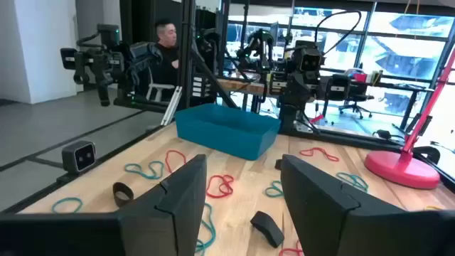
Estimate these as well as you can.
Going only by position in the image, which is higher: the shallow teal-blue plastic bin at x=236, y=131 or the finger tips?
The shallow teal-blue plastic bin at x=236, y=131.
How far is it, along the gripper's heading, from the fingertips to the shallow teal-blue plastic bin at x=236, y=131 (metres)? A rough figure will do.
0.40 metres.
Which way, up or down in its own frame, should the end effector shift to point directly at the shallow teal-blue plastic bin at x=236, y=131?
Down.
